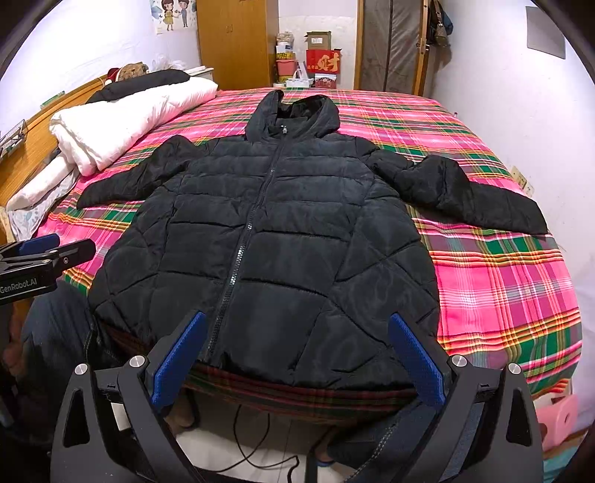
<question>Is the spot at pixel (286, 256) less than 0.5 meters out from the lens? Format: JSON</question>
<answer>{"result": true}</answer>
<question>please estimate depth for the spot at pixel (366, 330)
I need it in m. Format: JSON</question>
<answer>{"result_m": 0.216}</answer>
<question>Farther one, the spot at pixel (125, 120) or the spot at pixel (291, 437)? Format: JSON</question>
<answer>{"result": "spot at pixel (125, 120)"}</answer>
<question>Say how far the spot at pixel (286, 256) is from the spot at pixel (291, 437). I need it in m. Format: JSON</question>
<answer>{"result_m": 0.530}</answer>
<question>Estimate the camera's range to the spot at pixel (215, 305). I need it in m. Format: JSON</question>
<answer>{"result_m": 0.243}</answer>
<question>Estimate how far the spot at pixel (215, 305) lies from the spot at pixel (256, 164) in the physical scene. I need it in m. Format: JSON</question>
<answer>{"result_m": 0.310}</answer>
